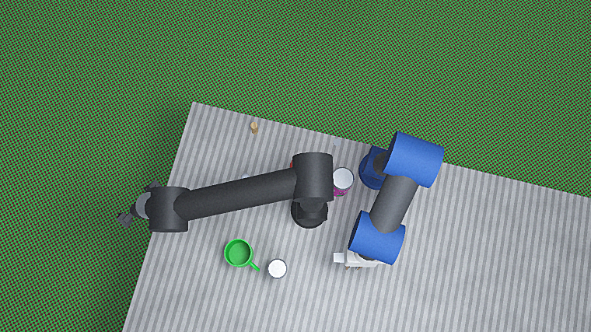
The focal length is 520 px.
### Depth of the mug at x=239, y=253 from the viewer?
A) 7.11 meters
B) 15.46 meters
C) 3.27 meters
D) 1.50 meters
D

### Depth check: is the spot at x=438, y=120 in front of the can at x=342, y=181 from the camera's point of view?
A) Yes
B) No
B

### 1.7 meters — is the spot at x=215, y=194 closer than that to the camera?
A) Yes
B) No
A

### Guess how far the spot at x=371, y=84 is from the lens.
A) 2.56 meters
B) 4.16 meters
C) 1.57 meters
A

### Where along the depth axis is the spot at x=49, y=286, counting from the camera?
A) 1.40 meters
B) 2.31 meters
C) 3.81 meters
D) 6.29 meters
B

### Give me the direct distance from the spot at x=438, y=120 to the mug at x=239, y=253.
A) 2.43 meters
B) 1.41 meters
B

### Say the depth of the spot at x=3, y=54.
A) 1.78 meters
B) 0.88 meters
C) 2.54 meters
D) 1.25 meters
C

### Not the pixel distance, the real one: how far is the spot at x=215, y=194 from the can at x=342, y=181?
A) 0.47 meters
B) 0.89 meters
A

